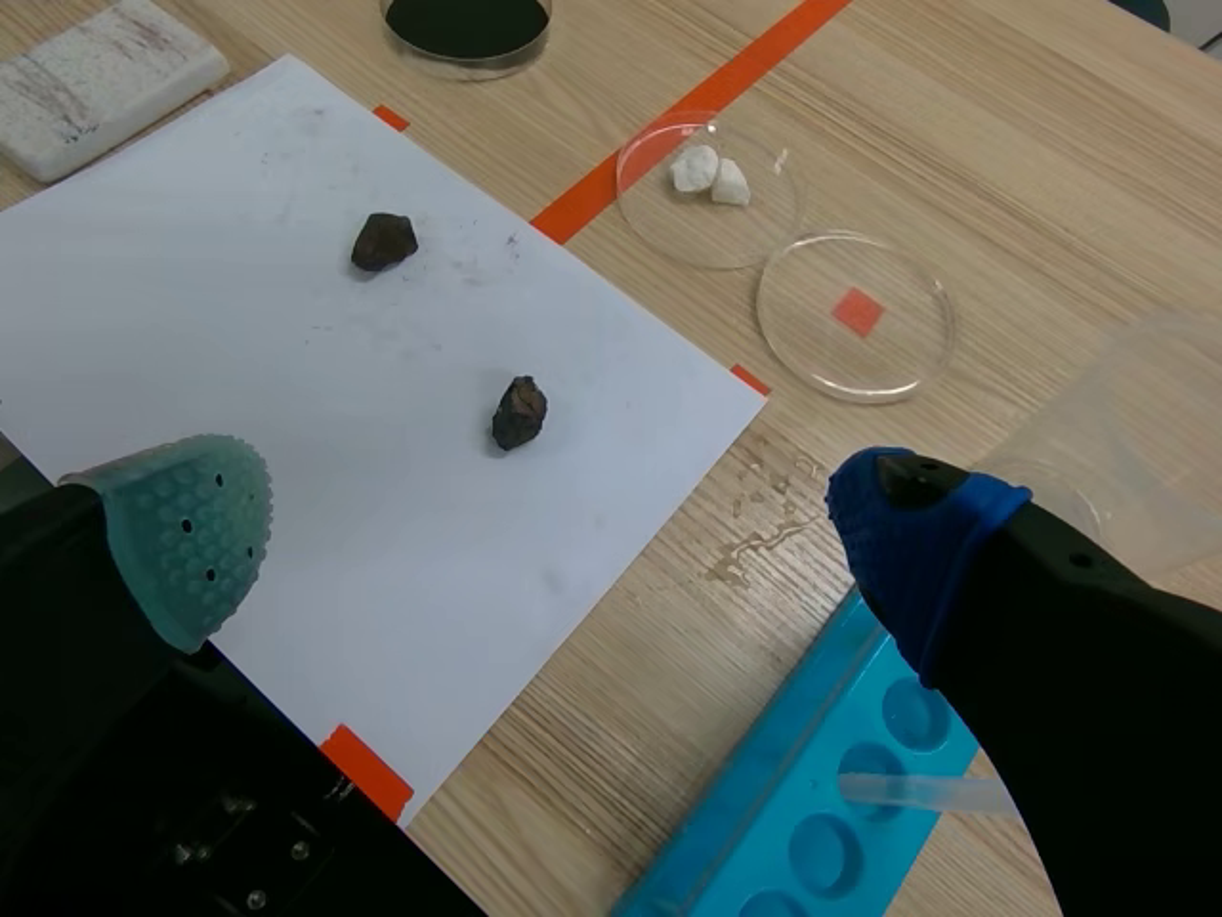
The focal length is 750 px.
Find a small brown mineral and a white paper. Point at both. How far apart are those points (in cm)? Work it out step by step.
Small brown mineral: pixel (520, 415), depth ≈ 28.1 cm
White paper: pixel (184, 297), depth ≈ 30.8 cm
Gap in the image plane ≈ 15.3 cm
Depth gap = 30.8 - 28.1 = 2.7 cm
Distance = √(gap in the image plane² + depth gap²) = √(15.3² + 2.7²) = 15.5 cm
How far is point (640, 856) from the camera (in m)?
0.243
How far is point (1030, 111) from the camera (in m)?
0.411
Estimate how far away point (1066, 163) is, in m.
0.398
